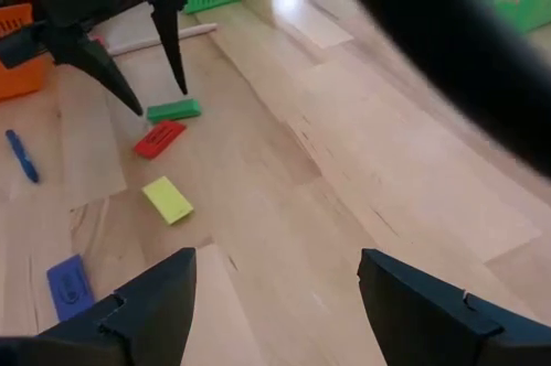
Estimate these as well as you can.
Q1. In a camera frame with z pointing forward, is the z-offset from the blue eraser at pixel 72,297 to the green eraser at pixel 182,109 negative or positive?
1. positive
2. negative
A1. 1

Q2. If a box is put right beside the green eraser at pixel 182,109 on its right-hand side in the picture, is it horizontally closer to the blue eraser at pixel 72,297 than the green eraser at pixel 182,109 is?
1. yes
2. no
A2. 2

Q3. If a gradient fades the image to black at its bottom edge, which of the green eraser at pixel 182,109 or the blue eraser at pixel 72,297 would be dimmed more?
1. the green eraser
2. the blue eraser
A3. 2

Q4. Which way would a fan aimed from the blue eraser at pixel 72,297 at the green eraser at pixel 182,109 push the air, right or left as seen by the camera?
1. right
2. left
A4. 1

